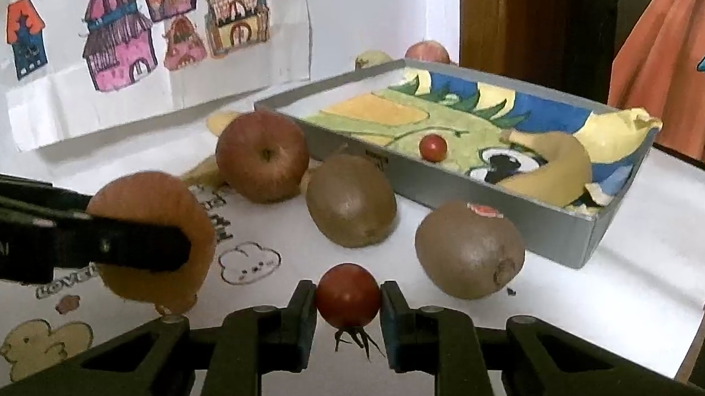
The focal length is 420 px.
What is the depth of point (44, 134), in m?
0.346
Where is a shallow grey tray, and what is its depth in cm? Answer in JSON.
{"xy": [564, 236], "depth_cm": 22.4}
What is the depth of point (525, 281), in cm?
23.1
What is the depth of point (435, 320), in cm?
9.3
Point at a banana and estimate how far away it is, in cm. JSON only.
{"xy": [561, 180], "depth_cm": 27.3}
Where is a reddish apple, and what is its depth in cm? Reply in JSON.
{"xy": [263, 152], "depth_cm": 30.0}
